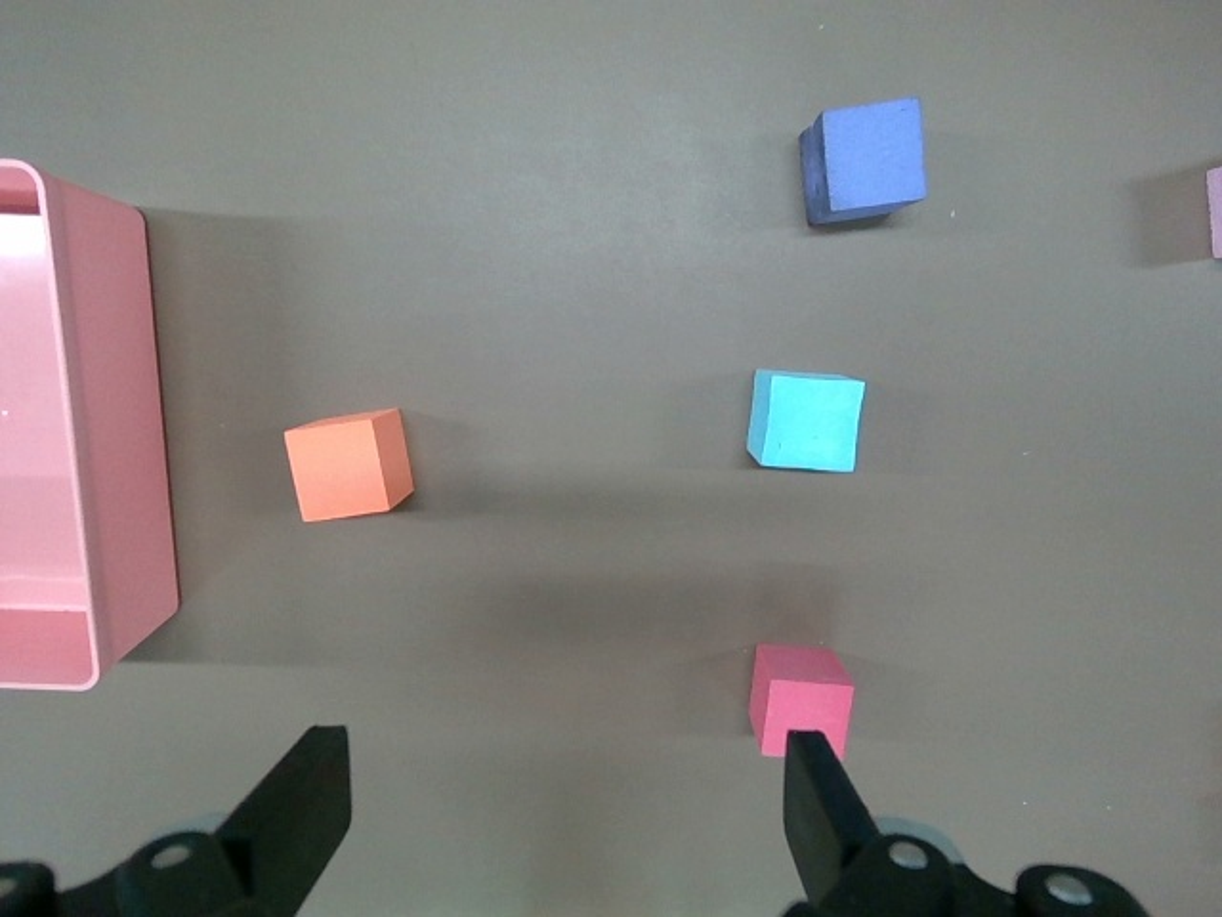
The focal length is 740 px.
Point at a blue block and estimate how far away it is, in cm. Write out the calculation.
Pixel: (863, 153)
Edge pixels: (802, 170), (923, 152)
Span in pixels = √((923 - 802)² + (170 - 152)²) = 122 px
Actual span ≈ 7.4 cm
Depth = focal length · actual span / span in pixels = 740 · 7.4 / 122 = 44.9 cm
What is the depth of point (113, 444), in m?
0.477
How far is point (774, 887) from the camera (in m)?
0.609
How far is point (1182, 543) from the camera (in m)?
0.545
